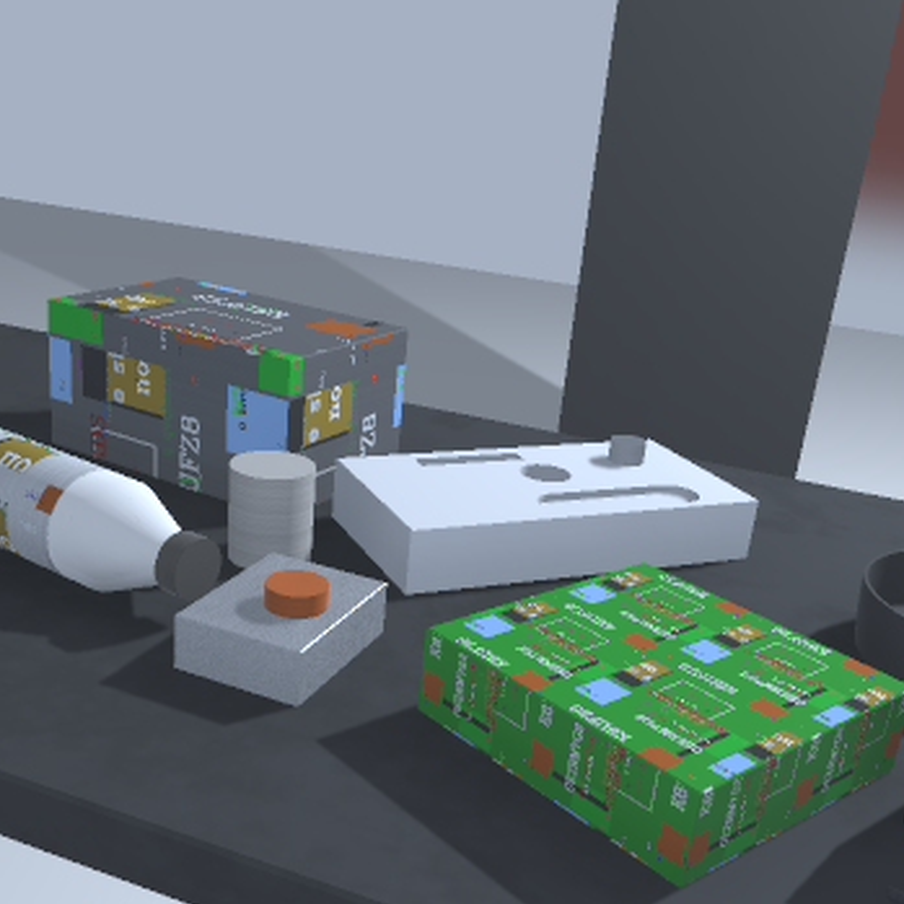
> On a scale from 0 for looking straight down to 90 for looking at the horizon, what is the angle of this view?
around 72°
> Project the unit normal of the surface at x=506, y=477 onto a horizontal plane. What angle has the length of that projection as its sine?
around 1°
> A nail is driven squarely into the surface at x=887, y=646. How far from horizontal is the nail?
around 6°
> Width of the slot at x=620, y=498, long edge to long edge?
around 27 millimeters
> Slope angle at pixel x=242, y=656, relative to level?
around 90°
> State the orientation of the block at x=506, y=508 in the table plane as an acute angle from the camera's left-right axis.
around 25°
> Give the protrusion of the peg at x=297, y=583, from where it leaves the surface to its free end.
around 11 millimeters
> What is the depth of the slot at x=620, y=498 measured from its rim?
around 5 millimeters
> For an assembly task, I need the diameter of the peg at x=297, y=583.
around 28 millimeters
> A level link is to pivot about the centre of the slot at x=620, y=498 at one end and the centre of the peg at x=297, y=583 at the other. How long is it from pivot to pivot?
around 220 millimeters
